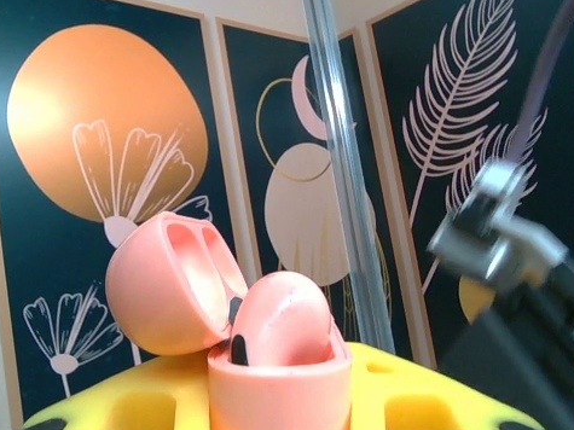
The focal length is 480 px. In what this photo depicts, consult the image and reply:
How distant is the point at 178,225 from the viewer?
0.089 metres

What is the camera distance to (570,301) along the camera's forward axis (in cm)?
19.1

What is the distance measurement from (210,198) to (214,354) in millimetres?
619

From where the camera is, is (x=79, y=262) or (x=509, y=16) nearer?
(x=79, y=262)

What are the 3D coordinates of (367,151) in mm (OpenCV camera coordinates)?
(147, -117, 873)

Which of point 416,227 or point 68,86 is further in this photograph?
point 416,227

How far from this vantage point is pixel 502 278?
24.4 cm

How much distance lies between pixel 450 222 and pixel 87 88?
49.0 cm

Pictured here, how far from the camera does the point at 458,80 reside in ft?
2.436

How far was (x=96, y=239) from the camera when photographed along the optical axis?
22.12 inches

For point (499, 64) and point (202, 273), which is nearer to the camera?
point (202, 273)

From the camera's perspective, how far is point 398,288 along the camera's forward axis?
0.860 m

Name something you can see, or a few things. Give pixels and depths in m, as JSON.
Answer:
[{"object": "case", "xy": [278, 408], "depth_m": 0.068}, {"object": "pink earbud", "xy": [284, 318], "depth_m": 0.077}]

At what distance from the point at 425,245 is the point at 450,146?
0.170m

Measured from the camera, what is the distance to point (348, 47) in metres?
0.877

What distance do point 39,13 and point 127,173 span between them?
0.214m

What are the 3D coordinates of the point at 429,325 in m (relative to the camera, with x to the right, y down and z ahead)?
(0.242, 0.187, 0.824)

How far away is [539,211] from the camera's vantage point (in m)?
0.686
